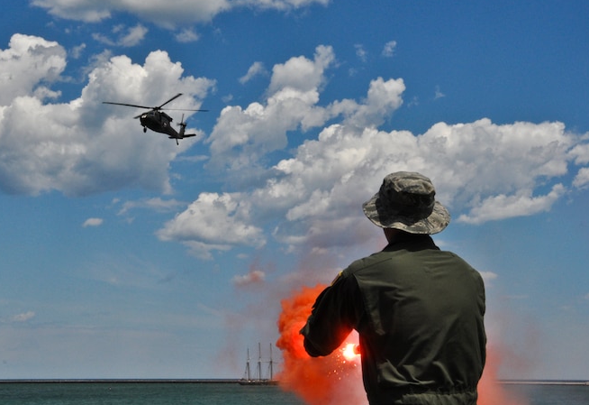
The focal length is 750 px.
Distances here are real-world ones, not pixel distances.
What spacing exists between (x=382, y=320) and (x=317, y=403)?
23.1 metres

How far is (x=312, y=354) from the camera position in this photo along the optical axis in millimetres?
4495

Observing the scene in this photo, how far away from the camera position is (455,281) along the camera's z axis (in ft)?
14.2

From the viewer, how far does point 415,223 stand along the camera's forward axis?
4.46 metres

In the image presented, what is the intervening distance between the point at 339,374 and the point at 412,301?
70.1 feet

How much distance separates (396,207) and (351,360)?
62.5ft

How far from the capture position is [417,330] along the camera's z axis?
4.16 metres

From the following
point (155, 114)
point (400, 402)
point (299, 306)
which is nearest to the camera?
point (400, 402)

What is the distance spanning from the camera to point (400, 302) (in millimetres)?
4182

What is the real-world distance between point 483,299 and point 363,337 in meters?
0.78

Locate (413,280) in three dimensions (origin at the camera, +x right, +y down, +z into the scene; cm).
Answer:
(68, 44, 423)

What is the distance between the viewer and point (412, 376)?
4096 millimetres

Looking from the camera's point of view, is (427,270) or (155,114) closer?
(427,270)

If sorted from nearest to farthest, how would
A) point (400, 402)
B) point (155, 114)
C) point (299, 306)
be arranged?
point (400, 402)
point (299, 306)
point (155, 114)

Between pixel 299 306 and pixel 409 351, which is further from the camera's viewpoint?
pixel 299 306

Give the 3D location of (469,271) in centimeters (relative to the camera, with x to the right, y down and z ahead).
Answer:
(104, 41, 442)

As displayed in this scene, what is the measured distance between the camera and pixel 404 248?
4403 mm

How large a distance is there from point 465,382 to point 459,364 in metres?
0.12

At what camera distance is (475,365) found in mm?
4322

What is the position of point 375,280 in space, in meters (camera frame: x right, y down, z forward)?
(0.46, 0.44, 4.22)

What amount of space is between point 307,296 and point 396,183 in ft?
81.2

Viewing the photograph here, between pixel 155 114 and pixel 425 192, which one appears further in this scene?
pixel 155 114

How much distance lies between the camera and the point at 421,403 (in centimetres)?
408
